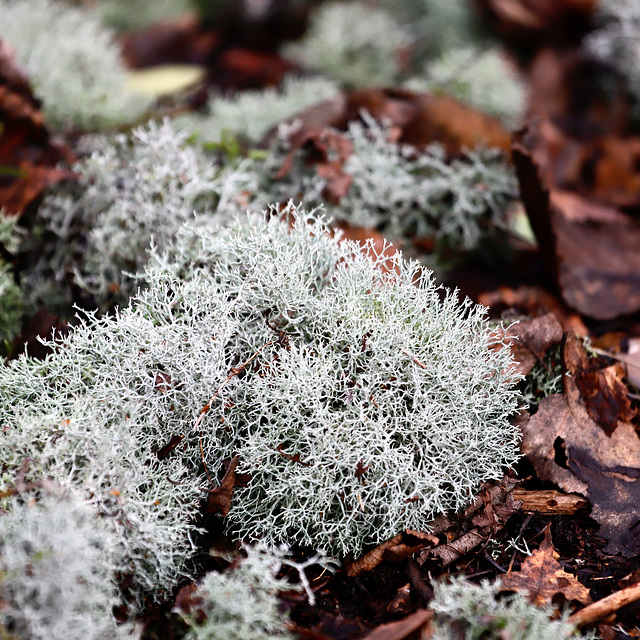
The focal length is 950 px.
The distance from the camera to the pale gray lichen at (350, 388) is 176 millimeters.
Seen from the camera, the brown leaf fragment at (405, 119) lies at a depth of 263 millimeters.
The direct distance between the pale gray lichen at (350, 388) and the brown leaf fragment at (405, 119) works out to 112 millimeters.
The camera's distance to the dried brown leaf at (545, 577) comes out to 171 millimeters.
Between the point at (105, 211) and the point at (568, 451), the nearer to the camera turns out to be the point at (568, 451).
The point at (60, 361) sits 183 millimeters from the camera.
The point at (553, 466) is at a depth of 185 millimeters.
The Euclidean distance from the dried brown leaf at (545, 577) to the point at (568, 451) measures 27 millimeters.
